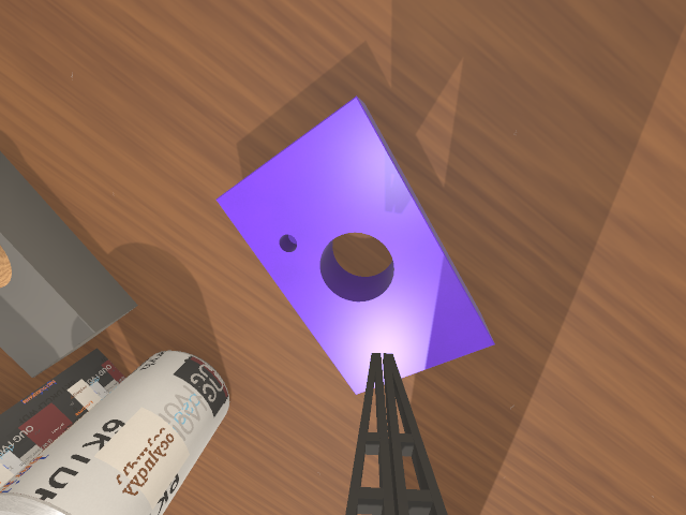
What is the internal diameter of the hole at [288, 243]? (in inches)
0.4 in.

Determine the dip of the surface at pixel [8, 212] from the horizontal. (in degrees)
90 degrees.

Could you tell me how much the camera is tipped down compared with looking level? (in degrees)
67 degrees.

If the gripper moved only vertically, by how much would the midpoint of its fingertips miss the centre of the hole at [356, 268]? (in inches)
0.8 in.

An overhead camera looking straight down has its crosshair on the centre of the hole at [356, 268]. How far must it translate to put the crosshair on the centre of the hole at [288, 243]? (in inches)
1.4 in.

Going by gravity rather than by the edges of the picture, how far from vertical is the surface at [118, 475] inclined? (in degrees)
0 degrees.

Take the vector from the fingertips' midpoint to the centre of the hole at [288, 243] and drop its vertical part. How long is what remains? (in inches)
2.1 in.

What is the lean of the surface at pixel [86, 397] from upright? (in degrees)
0 degrees.

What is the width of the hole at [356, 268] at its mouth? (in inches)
1.4 in.

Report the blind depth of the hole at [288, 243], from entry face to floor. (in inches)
0.5 in.

